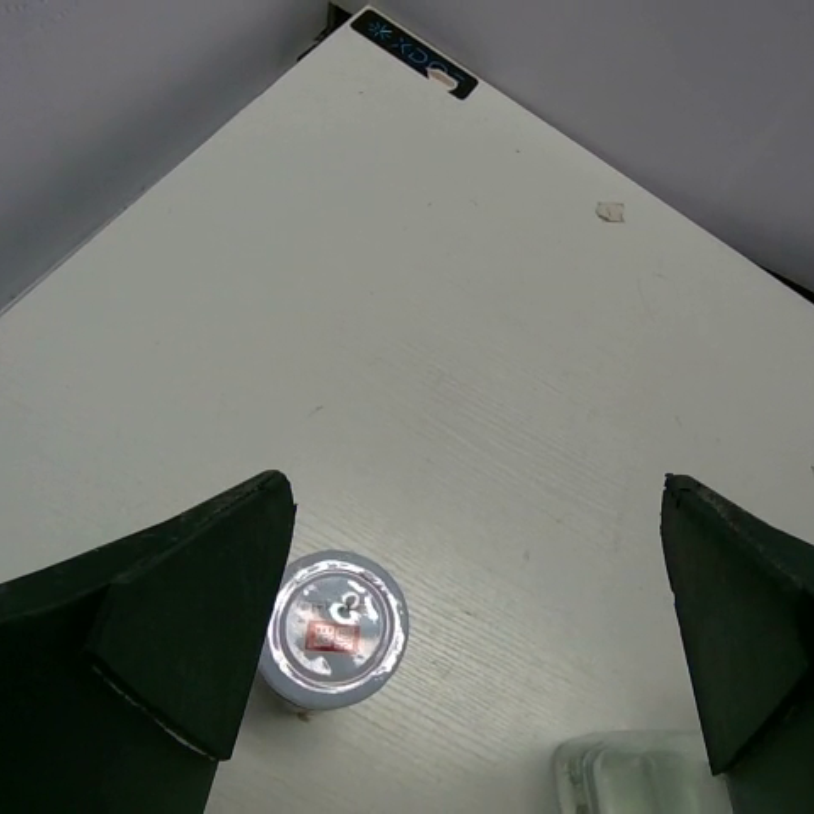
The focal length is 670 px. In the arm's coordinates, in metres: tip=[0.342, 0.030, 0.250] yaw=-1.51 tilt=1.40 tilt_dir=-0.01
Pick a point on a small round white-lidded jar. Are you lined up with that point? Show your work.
Small round white-lidded jar: pixel (338, 623)
Going straight down, the gripper lands at: (350, 612)
Offset right in the image ≈ -0.004 m
Offset up in the image ≈ -0.004 m
Image right, in the arm's axes = (cos(yaw), sin(yaw)) = (cos(-1.51), sin(-1.51)) = (0.061, -0.998)
Image up, in the arm's axes = (-sin(yaw), cos(yaw)) = (0.998, 0.061)
Move = offset right × image right + offset up × image up = -0.004 × (0.061, -0.998) + (-0.004) × (0.998, 0.061) = (-0.004, 0.004) m
Goal = tip + move = (0.342, 0.030) + (-0.004, 0.004) = (0.338, 0.034) m
Length of the move = √((-0.004)² + 0.004²) = 0.006 m
Lined up (within 0.02 m)? 0.006 < 0.02, so yes
